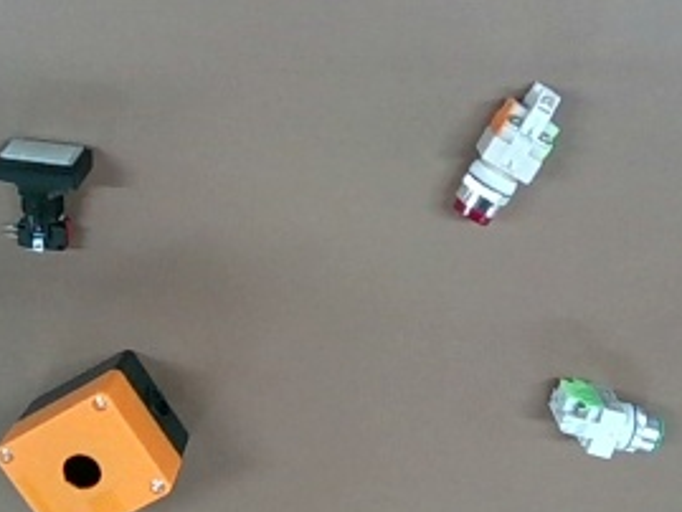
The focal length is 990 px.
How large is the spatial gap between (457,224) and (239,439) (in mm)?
191

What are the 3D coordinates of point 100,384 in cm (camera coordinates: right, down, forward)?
(-13.6, 7.2, 56.0)

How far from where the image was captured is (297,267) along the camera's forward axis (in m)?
0.58

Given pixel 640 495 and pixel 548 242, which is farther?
pixel 640 495

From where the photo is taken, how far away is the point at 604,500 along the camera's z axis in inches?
24.59

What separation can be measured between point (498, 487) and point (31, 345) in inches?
11.87

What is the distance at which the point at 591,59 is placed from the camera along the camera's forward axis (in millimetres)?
542

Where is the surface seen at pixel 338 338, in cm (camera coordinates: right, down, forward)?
(-0.1, 4.9, 59.5)

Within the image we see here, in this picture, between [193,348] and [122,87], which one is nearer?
[122,87]

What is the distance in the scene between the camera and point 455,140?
1.828 feet

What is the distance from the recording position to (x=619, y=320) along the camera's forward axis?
1.929ft

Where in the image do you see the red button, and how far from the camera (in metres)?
(508, 150), 0.528 metres

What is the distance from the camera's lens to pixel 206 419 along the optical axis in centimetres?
61.3

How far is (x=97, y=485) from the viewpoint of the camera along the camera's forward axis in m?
0.56

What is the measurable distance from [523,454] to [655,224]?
16.5 centimetres

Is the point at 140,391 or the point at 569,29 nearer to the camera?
the point at 569,29

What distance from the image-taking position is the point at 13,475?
21.81 inches

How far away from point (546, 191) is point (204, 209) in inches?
7.81
